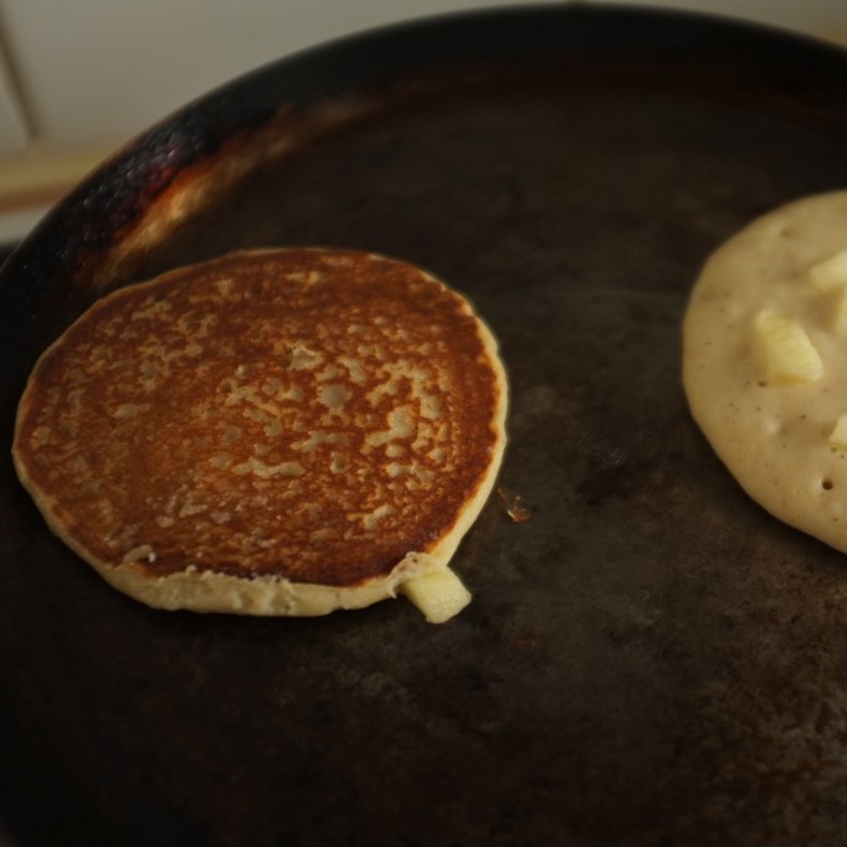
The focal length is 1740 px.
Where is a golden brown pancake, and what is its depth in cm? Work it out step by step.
Location: (265, 431)
Edges: (14, 458), (506, 405)
Size in pixels = √((506 − 14)² + (458 − 405)²) = 495 px
Actual size ≈ 10.7 cm
Distance from the camera = focal length × actual size / size in pixels = 1740 × 10.7 / 495 = 37.6 cm
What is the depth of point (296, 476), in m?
0.369
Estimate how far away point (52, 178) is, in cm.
48.5
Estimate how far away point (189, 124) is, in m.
0.428
